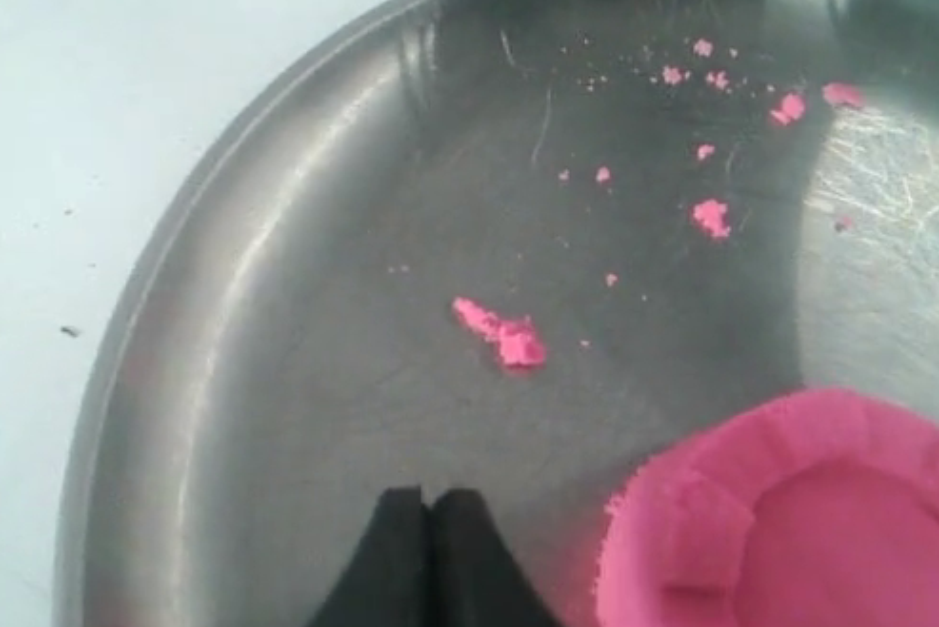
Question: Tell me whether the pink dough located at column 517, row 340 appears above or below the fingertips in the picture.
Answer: In the picture, the pink dough located at column 517, row 340 is above the fingertips.

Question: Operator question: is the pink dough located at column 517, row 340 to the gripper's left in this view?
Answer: no

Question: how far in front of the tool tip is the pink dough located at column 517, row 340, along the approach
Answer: About 6.3cm, forward only.

